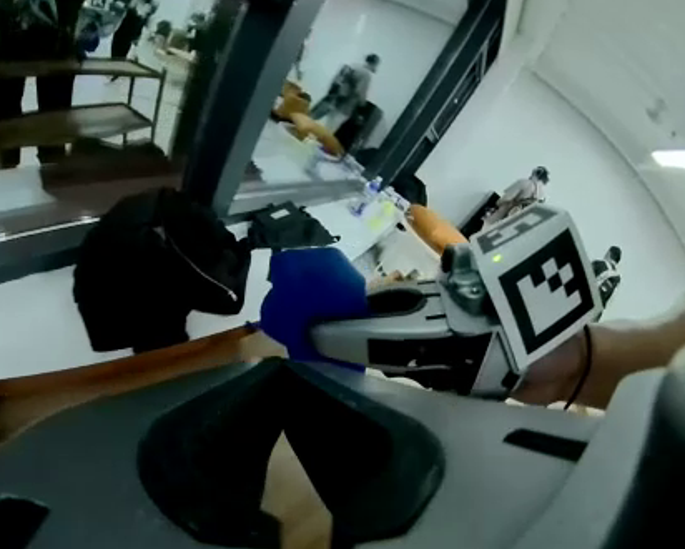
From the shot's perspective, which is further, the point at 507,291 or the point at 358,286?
the point at 358,286

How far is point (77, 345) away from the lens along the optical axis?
29.0 cm

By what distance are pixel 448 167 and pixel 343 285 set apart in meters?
2.912

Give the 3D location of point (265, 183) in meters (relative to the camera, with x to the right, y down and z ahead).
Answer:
(-0.319, -0.387, 0.987)

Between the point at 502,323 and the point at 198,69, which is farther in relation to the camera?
the point at 198,69

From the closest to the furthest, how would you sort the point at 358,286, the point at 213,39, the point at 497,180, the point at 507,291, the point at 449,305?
the point at 507,291
the point at 449,305
the point at 358,286
the point at 213,39
the point at 497,180

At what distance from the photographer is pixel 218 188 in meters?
0.522

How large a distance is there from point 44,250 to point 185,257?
0.312 m

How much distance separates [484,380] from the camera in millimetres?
150

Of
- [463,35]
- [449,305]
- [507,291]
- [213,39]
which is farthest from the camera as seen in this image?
[463,35]

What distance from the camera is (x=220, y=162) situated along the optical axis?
1.592ft

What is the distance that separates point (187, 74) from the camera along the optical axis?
16.57 inches

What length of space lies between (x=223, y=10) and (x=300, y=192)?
81.7 cm

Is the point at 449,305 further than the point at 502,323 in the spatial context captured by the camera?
Yes

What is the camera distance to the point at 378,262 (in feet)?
6.778

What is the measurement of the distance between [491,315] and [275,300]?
0.146 meters

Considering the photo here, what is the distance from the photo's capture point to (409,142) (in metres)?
1.796

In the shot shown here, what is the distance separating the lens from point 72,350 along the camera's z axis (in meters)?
0.280

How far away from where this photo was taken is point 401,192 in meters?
2.192

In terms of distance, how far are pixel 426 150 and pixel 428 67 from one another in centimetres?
104.6

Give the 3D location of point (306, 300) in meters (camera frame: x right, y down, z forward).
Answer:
(-0.026, 0.020, 0.189)

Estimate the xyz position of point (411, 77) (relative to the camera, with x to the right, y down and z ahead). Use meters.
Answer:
(0.533, -1.281, 1.416)

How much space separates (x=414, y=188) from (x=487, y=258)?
91.45 inches
